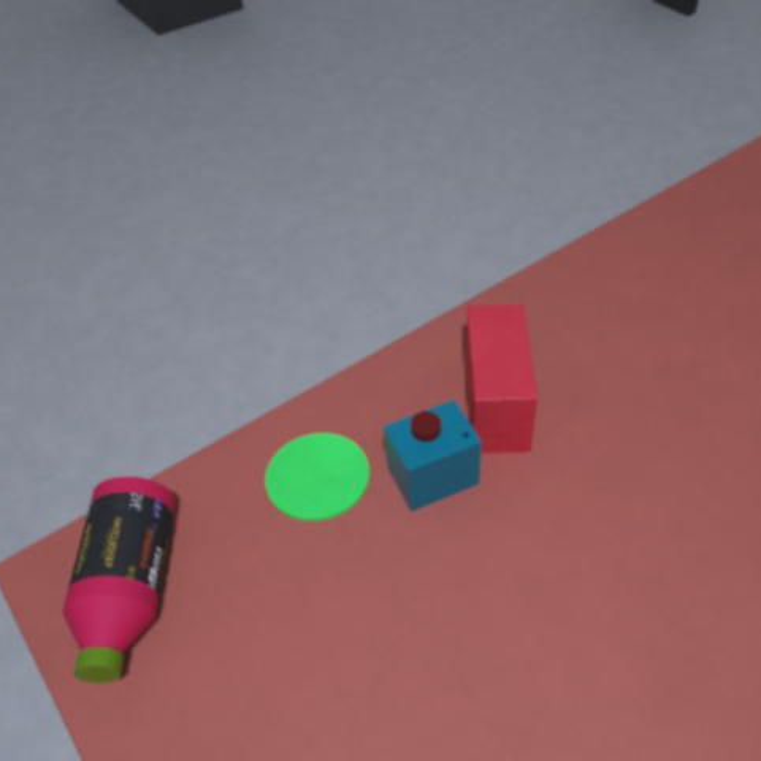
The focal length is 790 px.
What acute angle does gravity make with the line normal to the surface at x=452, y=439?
0°
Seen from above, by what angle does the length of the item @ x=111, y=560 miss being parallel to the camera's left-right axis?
89°
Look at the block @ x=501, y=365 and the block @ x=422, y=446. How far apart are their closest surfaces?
9 millimetres
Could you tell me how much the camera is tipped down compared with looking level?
48°
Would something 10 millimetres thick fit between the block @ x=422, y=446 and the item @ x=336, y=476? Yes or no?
yes
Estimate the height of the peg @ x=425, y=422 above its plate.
10 millimetres
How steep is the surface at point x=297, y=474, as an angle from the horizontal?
0°
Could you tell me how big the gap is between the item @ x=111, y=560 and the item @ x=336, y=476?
74 millimetres
